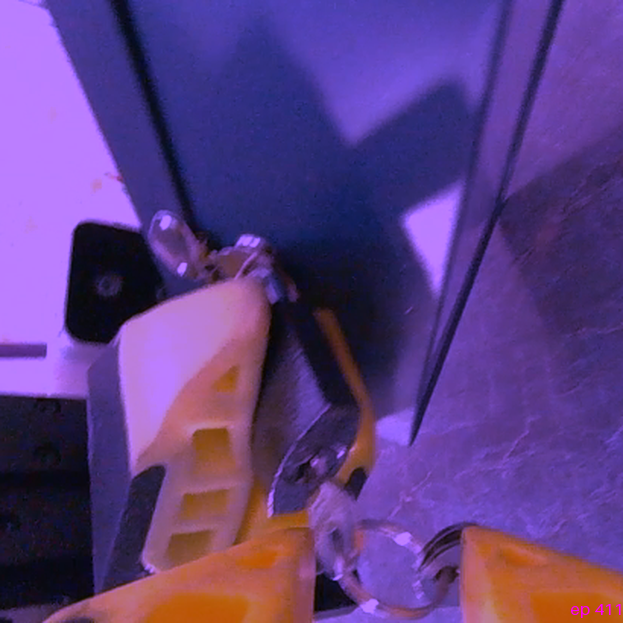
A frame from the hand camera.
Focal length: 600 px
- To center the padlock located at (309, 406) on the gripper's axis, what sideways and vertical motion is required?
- 14 mm to the left and 17 mm up
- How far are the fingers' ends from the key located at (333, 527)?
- 13 mm
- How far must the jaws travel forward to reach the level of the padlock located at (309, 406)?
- 17 mm
